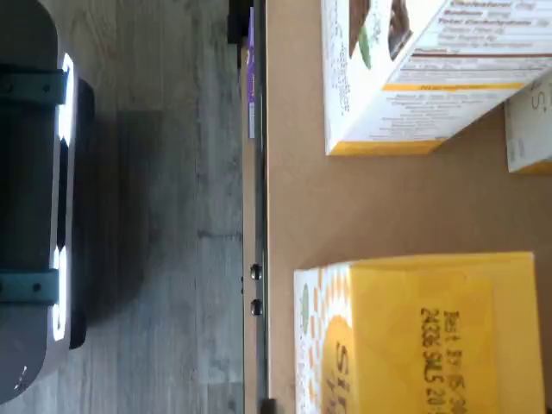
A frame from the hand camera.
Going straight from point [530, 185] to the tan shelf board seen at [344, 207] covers 96 mm.
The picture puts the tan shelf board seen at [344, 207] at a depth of 257 mm.
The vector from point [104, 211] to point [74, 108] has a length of 288 mm.
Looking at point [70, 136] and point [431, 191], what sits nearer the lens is point [431, 191].
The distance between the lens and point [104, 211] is 963 mm.
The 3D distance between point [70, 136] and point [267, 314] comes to 536 mm.
